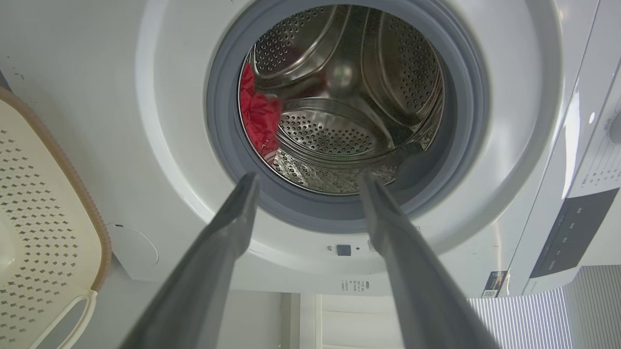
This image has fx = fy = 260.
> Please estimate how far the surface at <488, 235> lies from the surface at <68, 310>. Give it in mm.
~571 millimeters.
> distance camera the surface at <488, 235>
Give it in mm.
~355 millimeters.
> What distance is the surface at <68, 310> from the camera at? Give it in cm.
~32.3 centimeters.
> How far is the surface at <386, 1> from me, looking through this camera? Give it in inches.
~9.8 inches.
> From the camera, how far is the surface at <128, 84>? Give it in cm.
~31.1 centimeters.
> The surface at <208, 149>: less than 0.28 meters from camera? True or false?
False.
